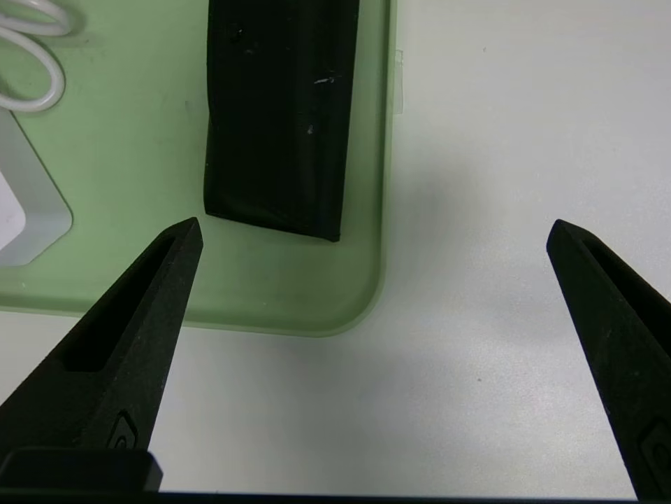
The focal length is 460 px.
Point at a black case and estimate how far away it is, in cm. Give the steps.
Position in the image: (277, 112)
Endpoints: (209, 110), (349, 121)
Apparent size = sqrt((349 - 209)^2 + (121 - 110)^2) = 140 px
Actual size ≈ 6.4 cm
Distance from the camera = focal length * actual size / apparent size = 460 * 6.4 / 140 = 21.0 cm
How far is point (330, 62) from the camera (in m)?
0.19
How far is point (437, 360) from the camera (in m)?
0.23
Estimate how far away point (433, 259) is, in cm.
22.2
